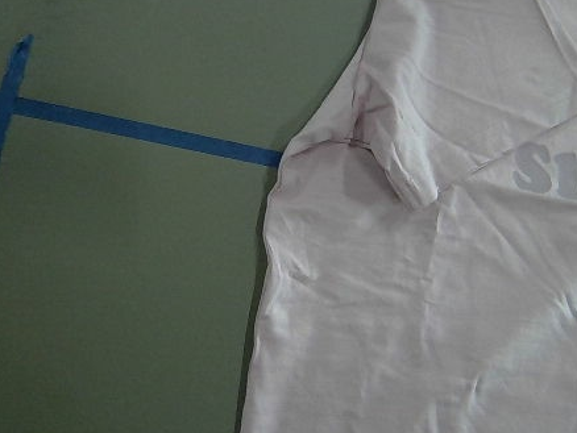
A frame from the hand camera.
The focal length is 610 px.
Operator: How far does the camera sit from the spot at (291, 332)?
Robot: 0.339 meters.
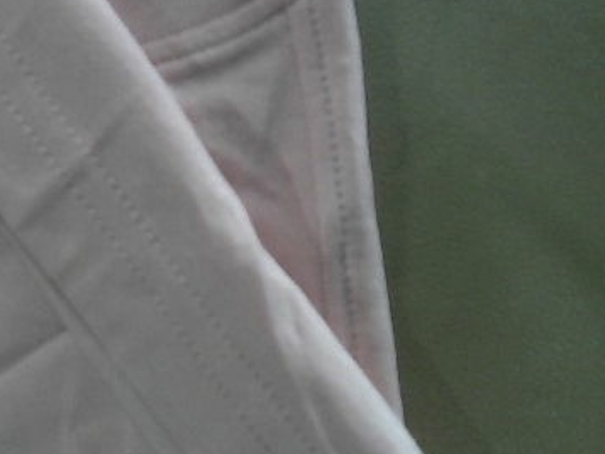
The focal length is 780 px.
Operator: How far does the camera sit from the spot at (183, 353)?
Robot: 0.141 meters.
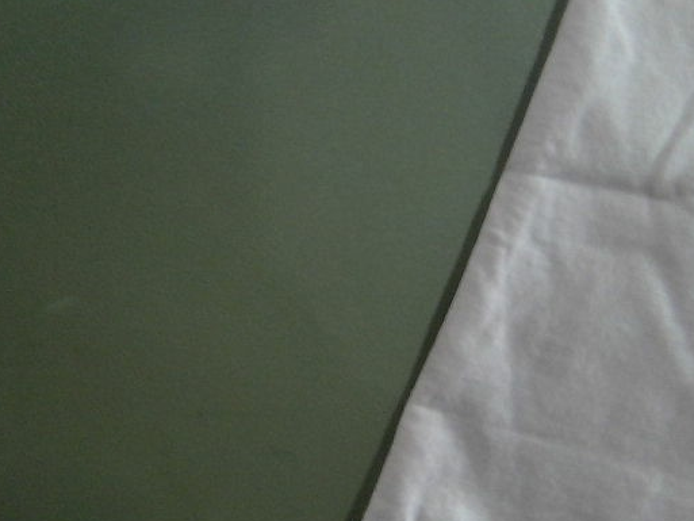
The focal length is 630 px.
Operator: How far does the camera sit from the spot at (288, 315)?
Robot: 0.150 meters.
